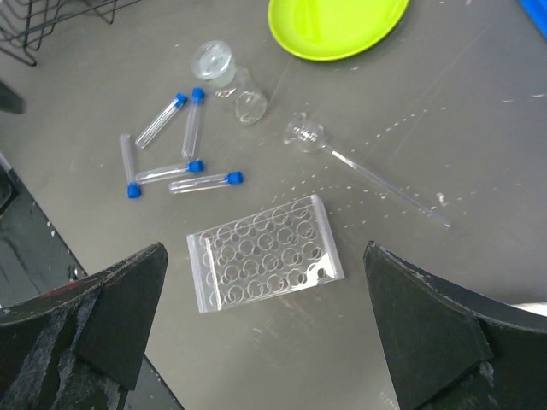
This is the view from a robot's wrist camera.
Operator: Am I, at my fingertips, closer than 10 cm to the lime-green plate near (318, 30)?
A. Yes B. No
Robot: B
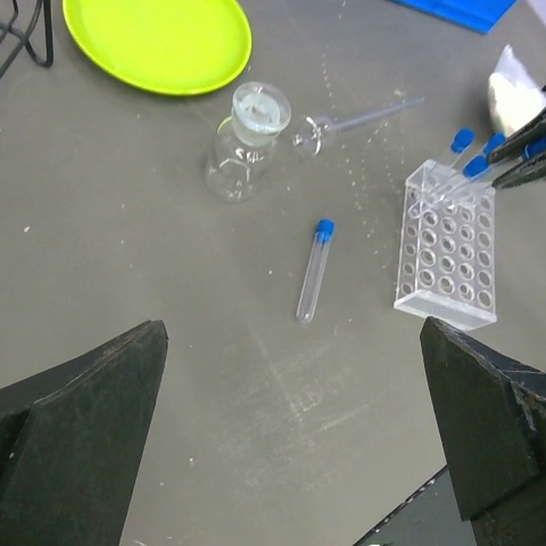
Operator: Am I, at my fingertips, closer than 60 cm to the blue cap near (463, 139)?
A. Yes B. No
Robot: A
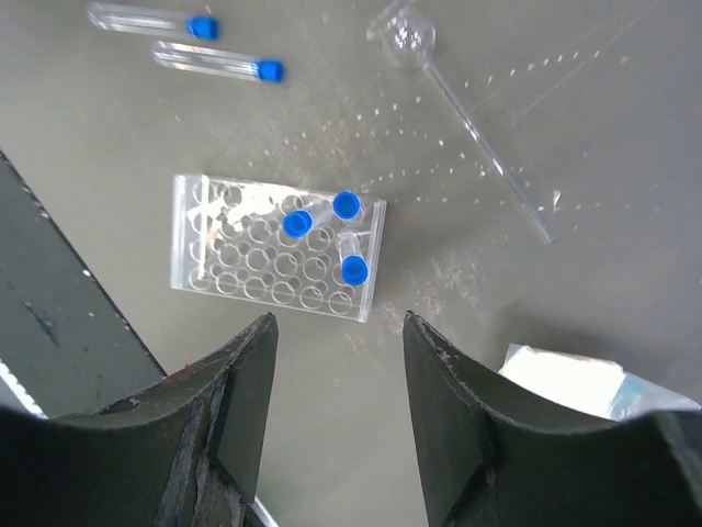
Operator: Am I, at my fingertips, closer than 50 cm to the blue cap near (203, 27)?
A. No B. Yes
Robot: B
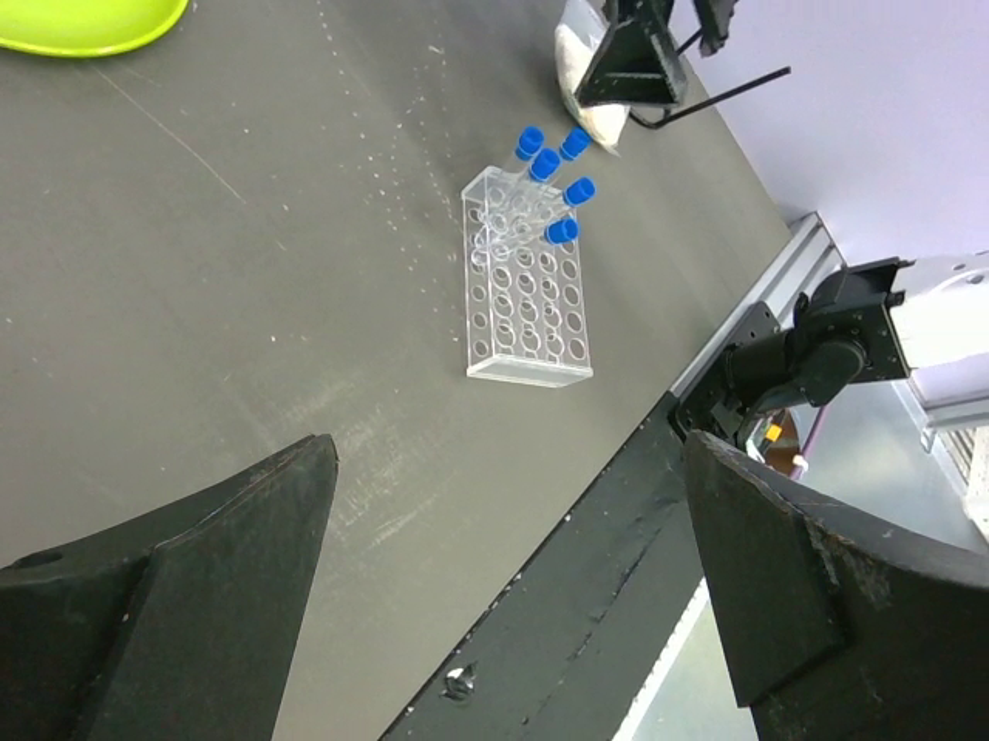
Operator: Am I, at my fingertips, closer than 40 cm to the lime-green plate near (104, 30)?
A. Yes B. No
Robot: A
